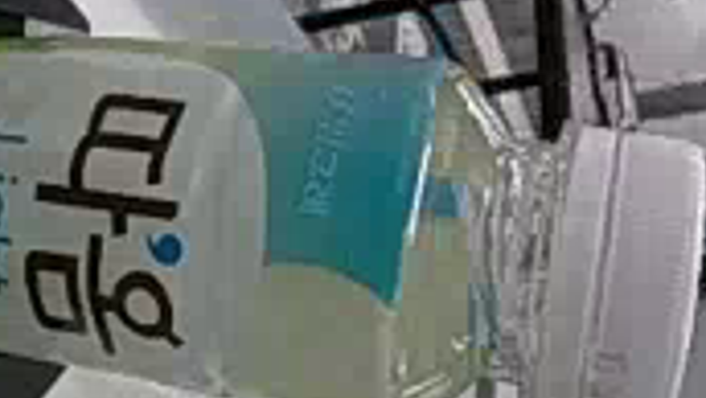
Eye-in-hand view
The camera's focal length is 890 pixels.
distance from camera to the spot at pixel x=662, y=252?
4.0 inches
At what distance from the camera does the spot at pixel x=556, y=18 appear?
64.6 inches
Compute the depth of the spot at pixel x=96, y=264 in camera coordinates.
4.5 inches
